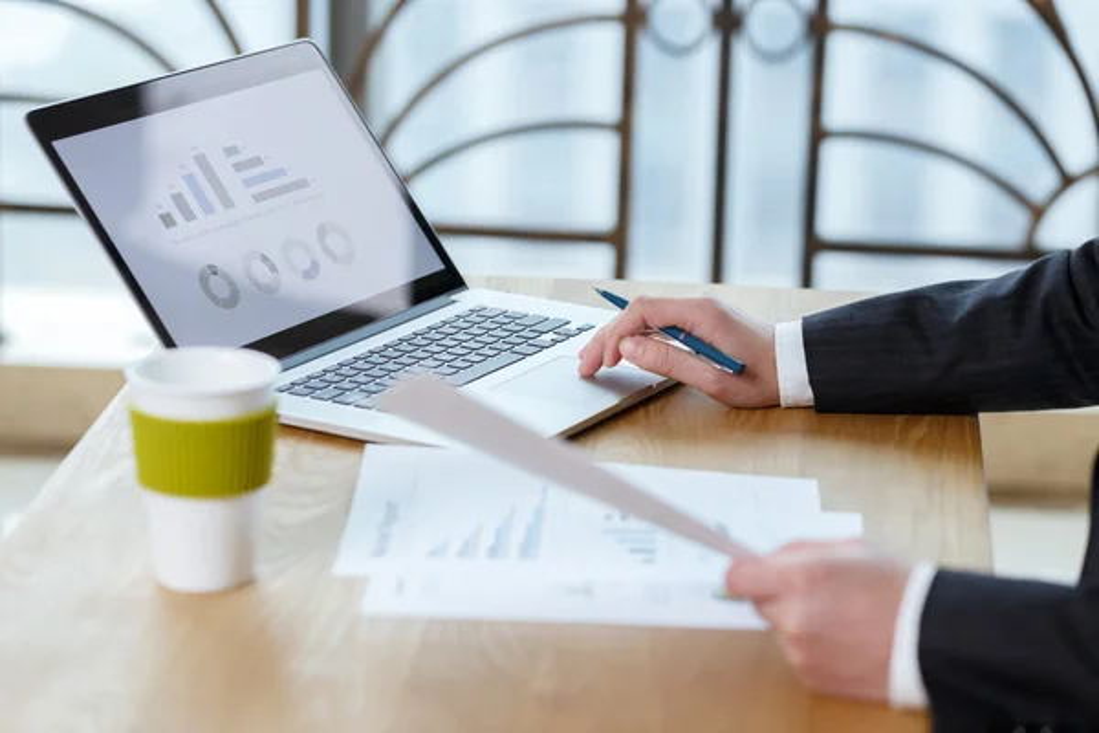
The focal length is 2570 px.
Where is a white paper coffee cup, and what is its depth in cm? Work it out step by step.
Pixel: (204, 460)
Edge pixels: (202, 592), (204, 347)
Span in pixels = sqrt((204 - 202)^2 + (592 - 347)^2) = 245 px
True span: about 14.0 cm
Depth = focal length * true span / span in pixels = 2570 * 14.0 / 245 = 146.9 cm
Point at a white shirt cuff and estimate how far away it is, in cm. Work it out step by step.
Pixel: (909, 644)
Edge pixels: (902, 706), (918, 565)
Span in pixels = sqrt((918 - 902)^2 + (706 - 565)^2) = 142 px
True span: about 7.7 cm
Depth = focal length * true span / span in pixels = 2570 * 7.7 / 142 = 139.4 cm
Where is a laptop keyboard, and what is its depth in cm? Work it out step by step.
Pixel: (440, 354)
Edge pixels: (279, 391), (590, 325)
Span in pixels = sqrt((590 - 279)^2 + (391 - 325)^2) = 318 px
True span: about 23.3 cm
Depth = focal length * true span / span in pixels = 2570 * 23.3 / 318 = 188.3 cm
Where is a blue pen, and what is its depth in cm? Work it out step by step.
Pixel: (685, 339)
Edge pixels: (596, 288), (742, 371)
Span in pixels = sqrt((742 - 596)^2 + (371 - 288)^2) = 168 px
True span: about 12.0 cm
Depth = focal length * true span / span in pixels = 2570 * 12.0 / 168 = 183.6 cm
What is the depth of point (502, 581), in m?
1.493
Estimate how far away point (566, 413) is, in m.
1.759
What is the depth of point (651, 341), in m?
1.830
